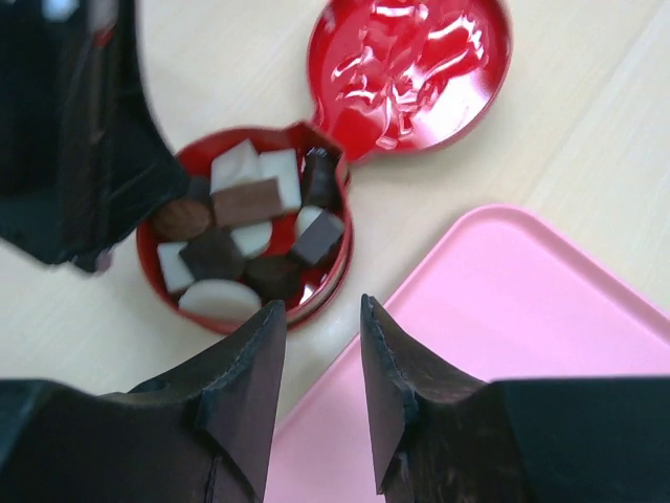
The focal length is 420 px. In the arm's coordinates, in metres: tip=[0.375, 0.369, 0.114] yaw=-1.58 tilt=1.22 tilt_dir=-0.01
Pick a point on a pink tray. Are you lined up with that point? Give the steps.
Pink tray: at (504, 299)
Spot straight below the gripper: (327, 342)
Error right in the picture ≈ 0.100 m
Error up in the picture ≈ 0.023 m
Picture right, in the arm's axes = (cos(yaw), sin(yaw)) = (cos(-1.58), sin(-1.58)) = (-0.009, -1.000)
Picture up, in the arm's axes = (-sin(yaw), cos(yaw)) = (1.000, -0.009)
Move = error right × picture right + error up × picture up = 0.100 × (-0.009, -1.000) + 0.023 × (1.000, -0.009) = (0.022, -0.100) m
New position = tip + move = (0.375, 0.369) + (0.022, -0.100) = (0.397, 0.269) m
Distance to move = √(0.022² + (-0.100)²) = 0.102 m
Lined up (within 0.02 m)? 0.102 ≥ 0.02, so no
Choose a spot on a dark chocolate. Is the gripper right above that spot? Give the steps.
Dark chocolate: at (213, 257)
Spot straight below the gripper: (327, 342)
Error right in the picture ≈ -0.054 m
Error up in the picture ≈ 0.036 m
Picture right, in the arm's axes = (cos(yaw), sin(yaw)) = (cos(-1.58), sin(-1.58)) = (-0.009, -1.000)
Picture up, in the arm's axes = (-sin(yaw), cos(yaw)) = (1.000, -0.009)
Move = error right × picture right + error up × picture up = -0.054 × (-0.009, -1.000) + 0.036 × (1.000, -0.009) = (0.036, 0.054) m
New position = tip + move = (0.375, 0.369) + (0.036, 0.054) = (0.411, 0.423) m
Distance to move = √(0.036² + 0.054²) = 0.065 m
Lined up (within 0.02 m)? 0.065 ≥ 0.02, so no
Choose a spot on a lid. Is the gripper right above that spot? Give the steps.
Lid: at (408, 72)
Spot straight below the gripper: (327, 342)
Error right in the picture ≈ 0.048 m
Error up in the picture ≈ 0.145 m
Picture right, in the arm's axes = (cos(yaw), sin(yaw)) = (cos(-1.58), sin(-1.58)) = (-0.009, -1.000)
Picture up, in the arm's axes = (-sin(yaw), cos(yaw)) = (1.000, -0.009)
Move = error right × picture right + error up × picture up = 0.048 × (-0.009, -1.000) + 0.145 × (1.000, -0.009) = (0.145, -0.049) m
New position = tip + move = (0.375, 0.369) + (0.145, -0.049) = (0.520, 0.320) m
Distance to move = √(0.145² + (-0.049)²) = 0.153 m
Lined up (within 0.02 m)? 0.153 ≥ 0.02, so no
